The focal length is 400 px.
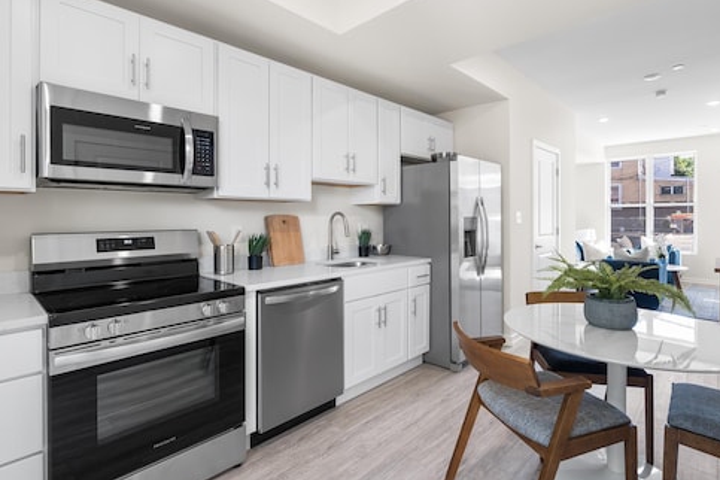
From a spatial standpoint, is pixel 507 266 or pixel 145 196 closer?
pixel 145 196

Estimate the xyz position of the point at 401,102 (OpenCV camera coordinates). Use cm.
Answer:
(44, -142, 404)

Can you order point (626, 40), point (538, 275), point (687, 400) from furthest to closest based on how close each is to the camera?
point (538, 275)
point (626, 40)
point (687, 400)

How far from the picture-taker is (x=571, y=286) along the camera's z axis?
1.84 metres

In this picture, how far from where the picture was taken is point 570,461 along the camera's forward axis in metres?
2.11

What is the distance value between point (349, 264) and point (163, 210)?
1.41m

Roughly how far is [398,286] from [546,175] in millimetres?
2615

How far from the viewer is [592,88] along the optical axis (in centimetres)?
458

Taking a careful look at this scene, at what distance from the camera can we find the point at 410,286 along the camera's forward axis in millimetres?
3332

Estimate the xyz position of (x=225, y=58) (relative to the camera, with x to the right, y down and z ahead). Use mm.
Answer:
(-798, -1090, 2410)

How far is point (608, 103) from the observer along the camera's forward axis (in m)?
5.20

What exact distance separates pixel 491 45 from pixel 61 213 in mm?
2784

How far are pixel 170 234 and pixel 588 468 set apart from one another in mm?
2601

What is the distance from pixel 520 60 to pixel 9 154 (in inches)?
155

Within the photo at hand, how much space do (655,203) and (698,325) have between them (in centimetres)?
777

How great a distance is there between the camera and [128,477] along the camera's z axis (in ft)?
6.01

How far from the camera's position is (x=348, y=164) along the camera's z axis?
315 cm

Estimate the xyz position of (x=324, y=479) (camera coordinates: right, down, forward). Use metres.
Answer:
(-0.17, 1.19, 2.11)

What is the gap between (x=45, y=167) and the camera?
5.98 feet

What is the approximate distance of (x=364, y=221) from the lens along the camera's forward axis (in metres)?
3.76

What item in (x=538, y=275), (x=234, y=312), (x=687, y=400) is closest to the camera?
(x=687, y=400)

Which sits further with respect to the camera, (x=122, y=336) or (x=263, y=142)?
(x=263, y=142)

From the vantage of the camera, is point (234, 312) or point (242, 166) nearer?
point (234, 312)
